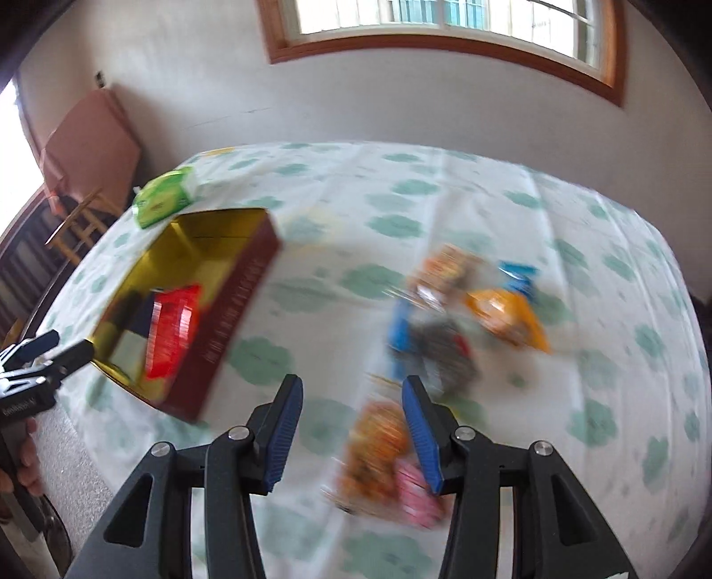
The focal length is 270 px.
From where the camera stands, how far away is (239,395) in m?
0.215

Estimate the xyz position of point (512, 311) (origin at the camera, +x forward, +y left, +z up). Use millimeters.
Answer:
(185, -125, -2)

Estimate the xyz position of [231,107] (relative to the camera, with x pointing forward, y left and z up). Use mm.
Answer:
(1099, 658, 1107)

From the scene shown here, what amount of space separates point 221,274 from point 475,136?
1.102 meters

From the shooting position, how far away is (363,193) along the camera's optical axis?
0.372 m

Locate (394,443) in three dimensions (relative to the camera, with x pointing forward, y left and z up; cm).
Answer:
(15.7, -2.7, -8.5)

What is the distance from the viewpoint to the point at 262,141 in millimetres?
1242

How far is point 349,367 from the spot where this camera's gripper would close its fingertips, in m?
0.094

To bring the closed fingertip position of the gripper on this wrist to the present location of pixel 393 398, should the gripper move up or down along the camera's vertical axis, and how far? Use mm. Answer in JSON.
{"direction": "down", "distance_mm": 33}

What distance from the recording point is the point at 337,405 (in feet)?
0.668

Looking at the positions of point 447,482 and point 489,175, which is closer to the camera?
point 447,482

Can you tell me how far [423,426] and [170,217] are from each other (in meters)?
0.547

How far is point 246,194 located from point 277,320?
283 mm

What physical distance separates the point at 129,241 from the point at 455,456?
2.026 feet

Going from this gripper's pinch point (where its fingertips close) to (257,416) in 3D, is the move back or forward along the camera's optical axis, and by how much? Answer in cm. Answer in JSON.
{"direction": "back", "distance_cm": 4.4}

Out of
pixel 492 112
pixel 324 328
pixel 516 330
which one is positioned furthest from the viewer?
pixel 492 112

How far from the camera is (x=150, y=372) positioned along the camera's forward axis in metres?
0.212

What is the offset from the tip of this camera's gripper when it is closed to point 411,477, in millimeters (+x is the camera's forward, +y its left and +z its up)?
(11, -36, -66)

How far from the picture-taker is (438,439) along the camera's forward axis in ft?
0.239

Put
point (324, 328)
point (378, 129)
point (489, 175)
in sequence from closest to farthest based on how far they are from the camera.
point (324, 328), point (489, 175), point (378, 129)

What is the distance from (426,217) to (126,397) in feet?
1.391

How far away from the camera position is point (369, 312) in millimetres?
252

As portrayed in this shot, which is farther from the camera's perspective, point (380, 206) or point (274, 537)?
point (380, 206)

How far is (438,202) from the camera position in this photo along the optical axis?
344 millimetres

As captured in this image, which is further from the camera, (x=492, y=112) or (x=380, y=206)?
(x=492, y=112)

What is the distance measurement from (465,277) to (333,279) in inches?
5.32

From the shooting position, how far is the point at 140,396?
0.168 m
